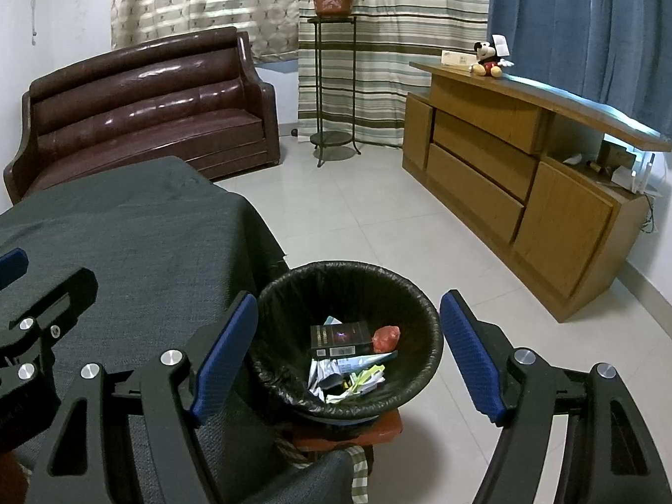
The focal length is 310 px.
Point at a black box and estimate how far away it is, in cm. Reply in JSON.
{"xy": [336, 340], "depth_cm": 41.2}
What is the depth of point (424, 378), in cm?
29.0
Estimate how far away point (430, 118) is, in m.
1.449
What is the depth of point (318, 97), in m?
1.971
